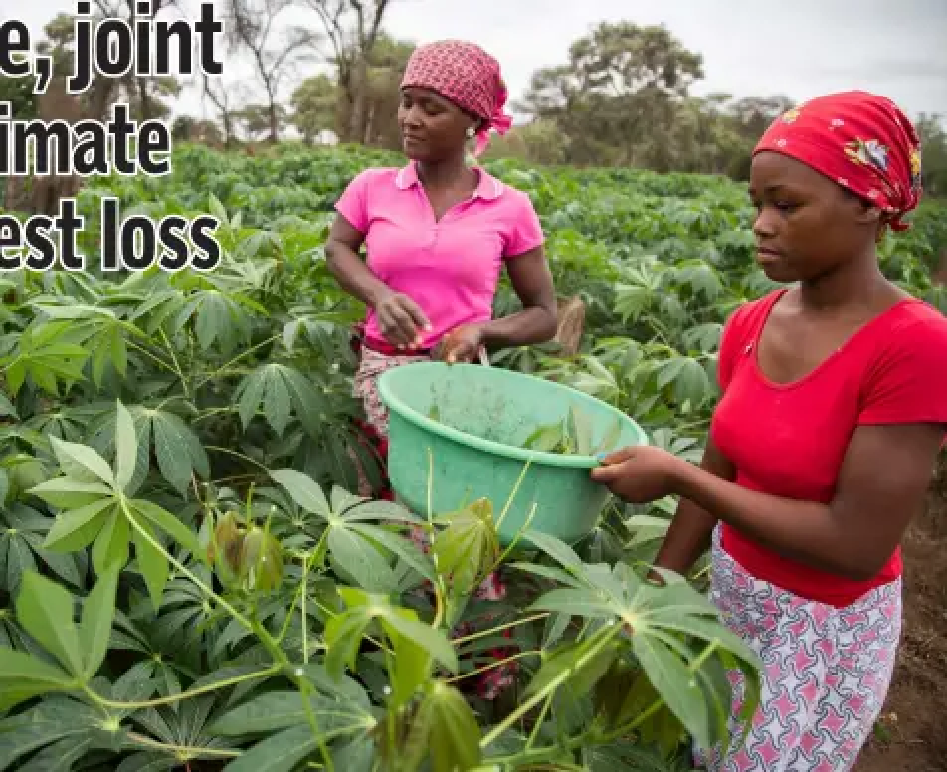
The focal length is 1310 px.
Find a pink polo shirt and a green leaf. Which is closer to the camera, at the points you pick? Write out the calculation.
Pink polo shirt: at (438, 245), depth ≈ 249.7 cm
Green leaf: at (287, 715), depth ≈ 151.5 cm
Depths: 151.5 < 249.7
Answer: green leaf
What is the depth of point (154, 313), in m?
2.511
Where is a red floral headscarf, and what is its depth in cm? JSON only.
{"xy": [856, 148], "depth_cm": 173.9}
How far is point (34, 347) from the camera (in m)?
2.269
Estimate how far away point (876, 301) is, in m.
1.803
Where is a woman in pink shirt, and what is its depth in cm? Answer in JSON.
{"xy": [438, 231], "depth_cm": 250.5}
